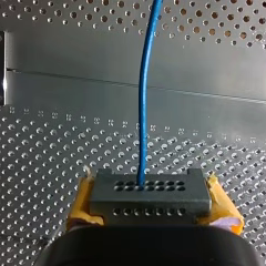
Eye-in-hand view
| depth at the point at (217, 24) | 43 cm |
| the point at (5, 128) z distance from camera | 49 cm |
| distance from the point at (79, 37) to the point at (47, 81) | 7 cm |
